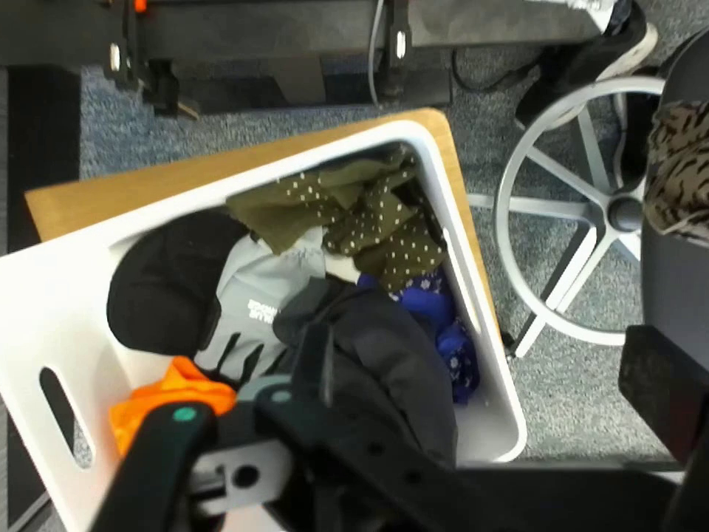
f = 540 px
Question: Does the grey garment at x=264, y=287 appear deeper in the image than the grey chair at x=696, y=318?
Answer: yes

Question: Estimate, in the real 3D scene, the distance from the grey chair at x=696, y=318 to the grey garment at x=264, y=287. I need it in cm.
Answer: 37.7 centimetres

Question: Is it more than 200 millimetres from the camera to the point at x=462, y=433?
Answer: yes

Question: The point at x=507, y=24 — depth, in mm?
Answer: 465 millimetres

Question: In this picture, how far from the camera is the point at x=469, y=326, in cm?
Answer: 49.5 centimetres

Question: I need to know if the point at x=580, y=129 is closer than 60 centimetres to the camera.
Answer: no

